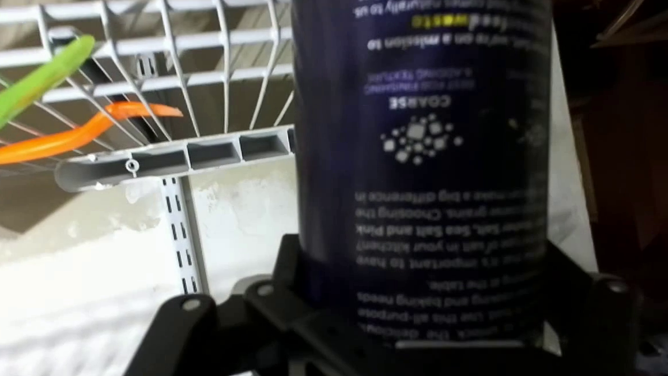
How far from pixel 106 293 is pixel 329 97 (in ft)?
1.543

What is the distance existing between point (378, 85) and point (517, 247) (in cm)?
5.5

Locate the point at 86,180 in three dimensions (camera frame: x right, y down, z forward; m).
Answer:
(-0.227, -0.007, 0.389)

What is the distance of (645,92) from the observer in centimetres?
189.8

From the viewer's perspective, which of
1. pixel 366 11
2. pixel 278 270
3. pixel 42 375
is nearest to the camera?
pixel 366 11

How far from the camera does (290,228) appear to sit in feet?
1.777

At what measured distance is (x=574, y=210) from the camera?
64.9 centimetres

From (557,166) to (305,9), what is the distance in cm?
63.4

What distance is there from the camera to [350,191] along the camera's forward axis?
11.1 cm

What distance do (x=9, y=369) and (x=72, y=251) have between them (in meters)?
0.138

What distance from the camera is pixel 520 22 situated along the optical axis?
10.7 centimetres

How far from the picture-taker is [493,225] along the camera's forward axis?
0.107 meters

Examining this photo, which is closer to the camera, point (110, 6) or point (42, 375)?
point (110, 6)

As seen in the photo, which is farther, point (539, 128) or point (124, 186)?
point (124, 186)

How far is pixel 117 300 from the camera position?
0.481 m

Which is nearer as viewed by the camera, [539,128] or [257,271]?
[539,128]

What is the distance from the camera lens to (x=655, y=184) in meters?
1.951

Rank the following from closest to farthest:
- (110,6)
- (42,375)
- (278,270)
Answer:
(278,270)
(110,6)
(42,375)

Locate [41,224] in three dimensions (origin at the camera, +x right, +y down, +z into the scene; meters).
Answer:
(-0.324, 0.040, 0.468)

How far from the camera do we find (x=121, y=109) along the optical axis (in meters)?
0.284

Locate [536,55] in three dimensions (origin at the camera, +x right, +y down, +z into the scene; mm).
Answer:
(53, -35, 111)

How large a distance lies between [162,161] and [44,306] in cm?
22.0

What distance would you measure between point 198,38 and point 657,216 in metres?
2.360
